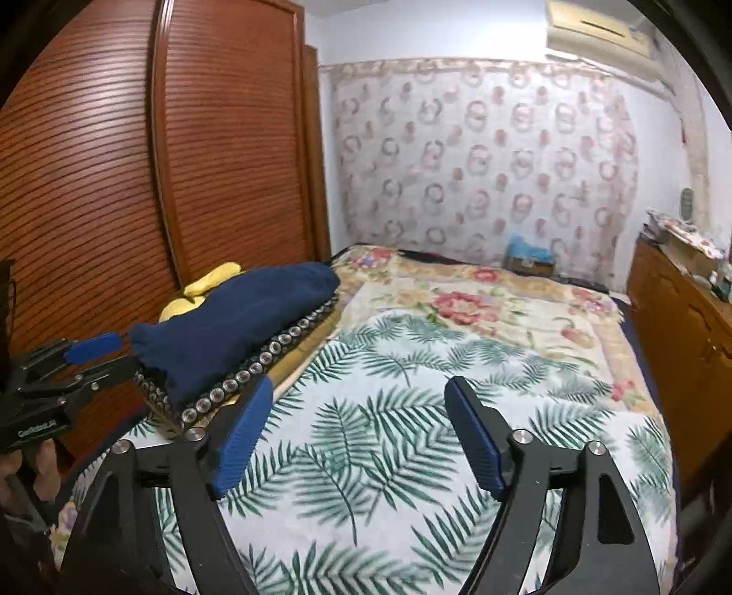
**Question:** Checking: how far is point (384, 251) from my camera right now? Reply in plain English.
**Answer:** Its depth is about 144.9 cm.

**Question:** Is a floral blanket visible? (Y/N)
**Answer:** Y

**Question:** Which one is more distant from the lens: the leaf-print bedspread seen at (412, 435) or point (387, 82)? Reply in plain English.
**Answer:** My answer is point (387, 82).

**Question:** Between point (433, 409) and point (376, 94), which is nearer the lens? Reply in plain English.
**Answer:** Going with point (433, 409).

